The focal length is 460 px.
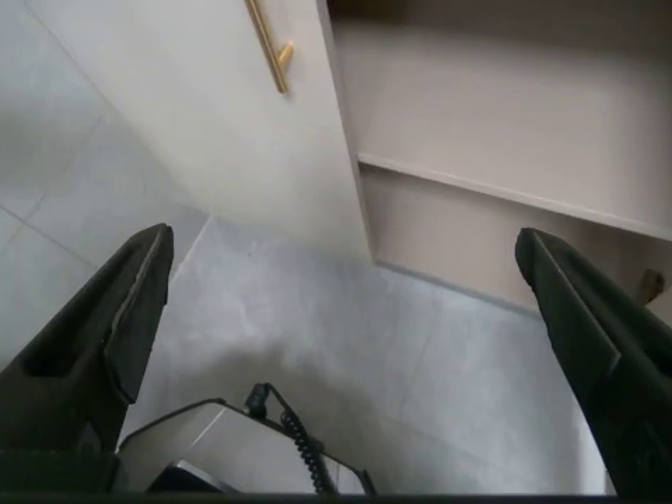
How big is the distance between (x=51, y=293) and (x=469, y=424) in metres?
0.723

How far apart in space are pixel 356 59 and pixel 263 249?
48.2cm

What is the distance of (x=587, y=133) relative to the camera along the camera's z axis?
1.818 feet

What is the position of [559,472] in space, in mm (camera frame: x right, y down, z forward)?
(353, 349, 744)

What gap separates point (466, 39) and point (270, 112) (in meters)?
0.327

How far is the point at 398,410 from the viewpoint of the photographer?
2.736ft

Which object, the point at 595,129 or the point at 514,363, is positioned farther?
the point at 514,363

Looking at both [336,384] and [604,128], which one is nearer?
[604,128]

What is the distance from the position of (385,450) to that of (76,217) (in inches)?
25.30

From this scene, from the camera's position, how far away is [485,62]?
623 millimetres

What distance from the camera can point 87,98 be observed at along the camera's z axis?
0.635 m

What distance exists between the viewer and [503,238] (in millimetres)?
806

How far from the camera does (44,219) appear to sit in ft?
2.117

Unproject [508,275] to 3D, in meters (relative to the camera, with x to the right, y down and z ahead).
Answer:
(0.285, 0.038, 0.774)

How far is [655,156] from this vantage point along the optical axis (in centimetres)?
52.3

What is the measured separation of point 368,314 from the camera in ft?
2.999

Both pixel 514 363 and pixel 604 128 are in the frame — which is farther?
pixel 514 363

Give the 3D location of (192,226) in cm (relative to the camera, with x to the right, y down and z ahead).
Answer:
(-30.3, -5.5, 96.7)

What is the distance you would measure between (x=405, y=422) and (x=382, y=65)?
59.3 centimetres

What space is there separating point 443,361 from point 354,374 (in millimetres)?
164

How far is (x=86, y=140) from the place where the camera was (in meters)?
0.662
